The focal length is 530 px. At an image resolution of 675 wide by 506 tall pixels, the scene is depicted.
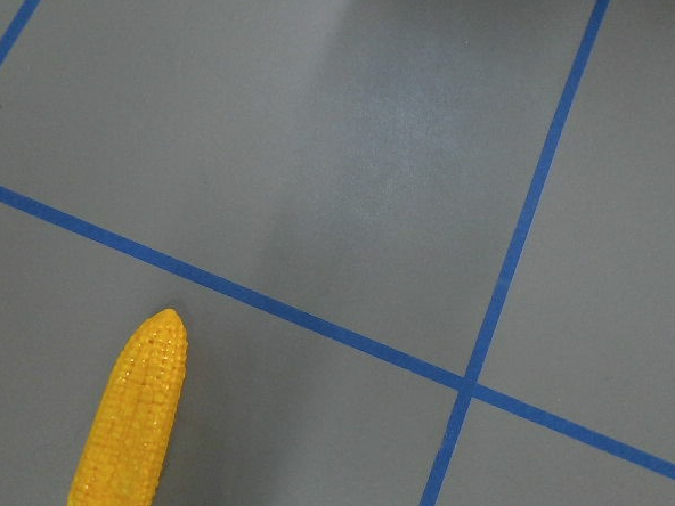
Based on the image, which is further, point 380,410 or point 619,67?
point 619,67

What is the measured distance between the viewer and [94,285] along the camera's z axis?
35.2 cm

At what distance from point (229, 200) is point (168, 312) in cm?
9.0

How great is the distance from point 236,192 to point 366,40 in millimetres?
154

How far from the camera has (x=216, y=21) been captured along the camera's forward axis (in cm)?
39.2

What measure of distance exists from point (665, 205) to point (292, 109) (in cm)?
29.2

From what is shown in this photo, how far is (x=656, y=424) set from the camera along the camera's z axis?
1.210 feet

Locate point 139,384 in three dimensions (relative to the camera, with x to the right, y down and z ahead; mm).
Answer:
(-114, 76, 303)

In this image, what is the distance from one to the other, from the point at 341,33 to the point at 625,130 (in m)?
0.23

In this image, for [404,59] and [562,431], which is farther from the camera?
[404,59]

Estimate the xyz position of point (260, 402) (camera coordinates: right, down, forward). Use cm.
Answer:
(-5.1, 9.9, 34.8)

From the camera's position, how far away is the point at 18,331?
0.34 metres

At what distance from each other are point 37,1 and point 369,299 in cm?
32.3

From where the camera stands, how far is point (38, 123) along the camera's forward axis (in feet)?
1.21

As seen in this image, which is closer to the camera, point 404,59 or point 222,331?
point 222,331

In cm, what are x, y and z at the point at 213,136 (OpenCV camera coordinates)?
(-8.8, -8.3, 37.7)

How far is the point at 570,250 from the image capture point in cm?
38.5

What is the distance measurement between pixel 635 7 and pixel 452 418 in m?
0.36

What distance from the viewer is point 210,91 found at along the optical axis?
0.38m

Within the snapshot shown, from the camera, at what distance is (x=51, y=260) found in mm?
352

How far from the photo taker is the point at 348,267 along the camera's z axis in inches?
14.52

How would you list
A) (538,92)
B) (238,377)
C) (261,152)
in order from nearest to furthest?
(238,377) → (261,152) → (538,92)

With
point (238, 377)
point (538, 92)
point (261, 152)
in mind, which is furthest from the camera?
point (538, 92)
